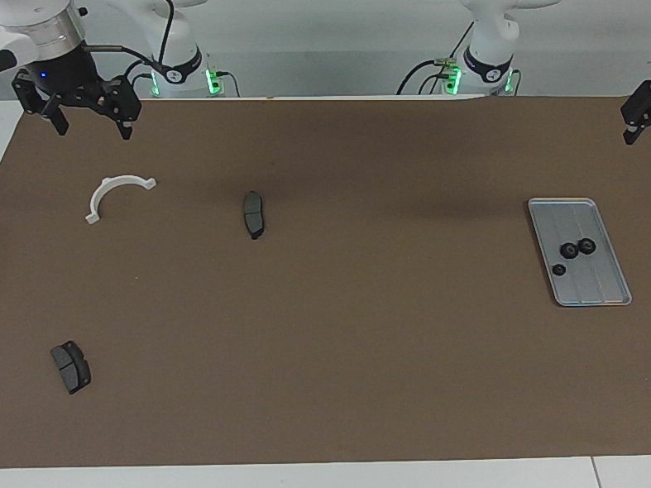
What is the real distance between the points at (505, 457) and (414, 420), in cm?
14.8
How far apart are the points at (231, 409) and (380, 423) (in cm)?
24.2
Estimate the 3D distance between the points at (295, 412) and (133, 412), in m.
0.261
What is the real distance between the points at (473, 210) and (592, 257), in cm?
24.3
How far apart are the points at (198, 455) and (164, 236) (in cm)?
41.3
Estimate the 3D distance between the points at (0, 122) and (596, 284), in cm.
133.1
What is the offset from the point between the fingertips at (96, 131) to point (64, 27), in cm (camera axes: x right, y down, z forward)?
4.9, -9.2, -17.4
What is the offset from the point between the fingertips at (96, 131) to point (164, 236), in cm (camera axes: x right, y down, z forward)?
0.0, 17.4, 28.4
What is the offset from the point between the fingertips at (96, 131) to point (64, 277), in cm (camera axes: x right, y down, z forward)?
-16.6, 24.5, 22.4
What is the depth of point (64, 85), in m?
0.606
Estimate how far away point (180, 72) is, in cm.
127.6
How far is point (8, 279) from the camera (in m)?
0.946
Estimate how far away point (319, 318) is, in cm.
91.8
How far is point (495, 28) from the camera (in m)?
1.202
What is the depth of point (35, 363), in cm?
85.8
